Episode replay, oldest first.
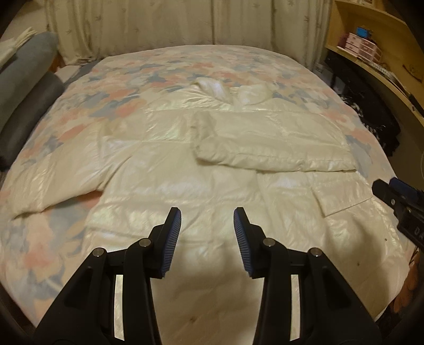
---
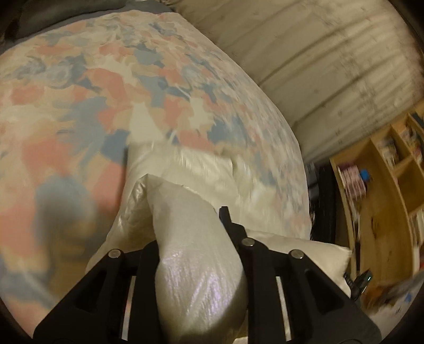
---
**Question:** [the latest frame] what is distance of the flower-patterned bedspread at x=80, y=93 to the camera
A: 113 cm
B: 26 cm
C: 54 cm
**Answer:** B

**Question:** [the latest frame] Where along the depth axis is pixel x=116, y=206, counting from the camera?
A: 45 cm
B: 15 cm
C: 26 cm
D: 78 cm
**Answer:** C

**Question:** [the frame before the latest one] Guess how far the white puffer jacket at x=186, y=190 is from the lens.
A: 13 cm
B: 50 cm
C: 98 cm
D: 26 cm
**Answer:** D

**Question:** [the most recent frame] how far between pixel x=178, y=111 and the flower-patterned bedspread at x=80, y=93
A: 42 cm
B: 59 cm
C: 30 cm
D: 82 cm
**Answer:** C

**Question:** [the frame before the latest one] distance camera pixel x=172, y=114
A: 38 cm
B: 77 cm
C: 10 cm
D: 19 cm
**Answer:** A

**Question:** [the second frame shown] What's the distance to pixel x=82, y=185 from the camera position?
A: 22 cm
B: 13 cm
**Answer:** A

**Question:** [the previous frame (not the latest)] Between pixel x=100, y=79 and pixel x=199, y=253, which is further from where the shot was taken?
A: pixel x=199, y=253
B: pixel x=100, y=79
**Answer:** B

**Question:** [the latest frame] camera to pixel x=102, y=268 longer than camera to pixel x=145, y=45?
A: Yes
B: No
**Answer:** B

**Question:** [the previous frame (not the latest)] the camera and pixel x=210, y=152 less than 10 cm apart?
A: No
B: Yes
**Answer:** A

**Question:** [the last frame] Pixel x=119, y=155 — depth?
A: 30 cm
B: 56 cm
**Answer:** A

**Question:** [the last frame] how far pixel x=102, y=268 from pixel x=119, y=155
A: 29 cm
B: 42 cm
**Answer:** A

